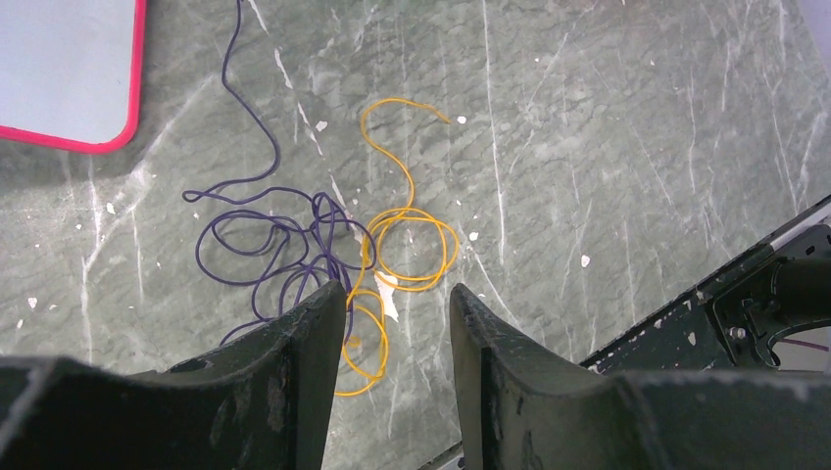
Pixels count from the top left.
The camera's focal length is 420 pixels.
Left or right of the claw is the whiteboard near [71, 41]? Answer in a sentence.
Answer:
For the whiteboard near [71, 41], it's left.
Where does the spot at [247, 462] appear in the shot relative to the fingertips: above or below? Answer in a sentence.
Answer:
The spot at [247, 462] appears below the fingertips in the shot.
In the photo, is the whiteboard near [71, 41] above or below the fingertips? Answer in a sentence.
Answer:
In the photo, the whiteboard near [71, 41] is above the fingertips.
